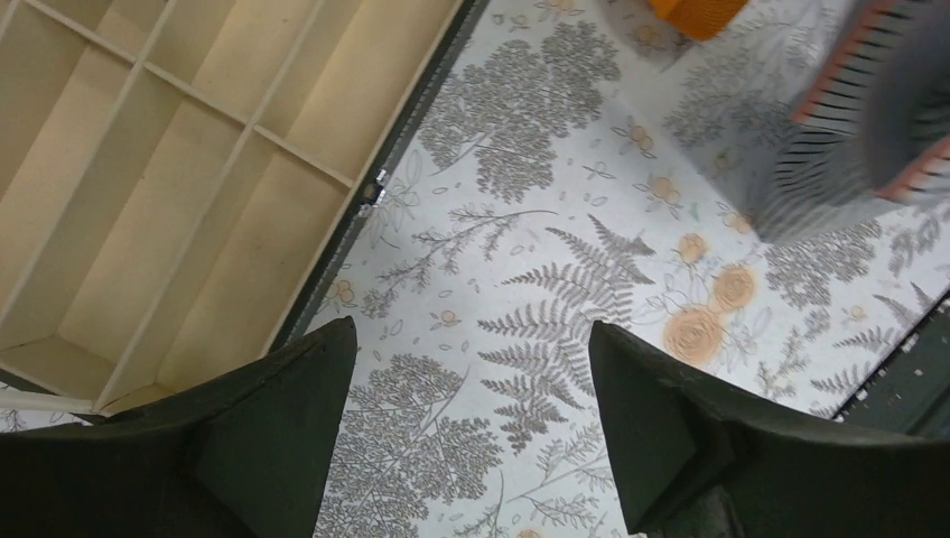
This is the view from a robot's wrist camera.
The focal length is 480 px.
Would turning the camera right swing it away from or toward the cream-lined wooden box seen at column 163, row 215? away from
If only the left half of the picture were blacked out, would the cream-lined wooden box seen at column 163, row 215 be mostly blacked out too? yes
